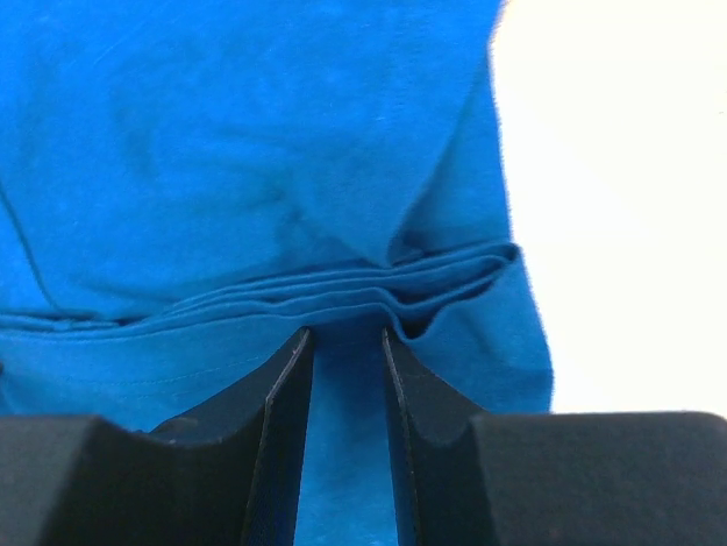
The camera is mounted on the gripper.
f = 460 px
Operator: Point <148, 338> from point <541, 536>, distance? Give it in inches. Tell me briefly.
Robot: Going straight from point <148, 338> to point <541, 536> covers 6.1 inches.
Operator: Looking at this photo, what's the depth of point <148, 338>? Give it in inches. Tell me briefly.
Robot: In this image, the depth of point <148, 338> is roughly 6.2 inches.
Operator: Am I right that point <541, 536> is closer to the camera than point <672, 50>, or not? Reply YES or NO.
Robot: YES
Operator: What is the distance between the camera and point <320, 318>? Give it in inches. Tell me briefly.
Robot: From where the picture was taken, point <320, 318> is about 5.7 inches away.
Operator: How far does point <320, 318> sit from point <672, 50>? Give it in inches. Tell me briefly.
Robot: The estimated distance from point <320, 318> to point <672, 50> is 5.1 inches.
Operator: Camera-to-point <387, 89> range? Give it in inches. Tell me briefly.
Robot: The z-distance from the camera to point <387, 89> is 5.3 inches.
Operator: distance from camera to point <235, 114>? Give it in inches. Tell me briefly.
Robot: Point <235, 114> sits 5.7 inches from the camera.
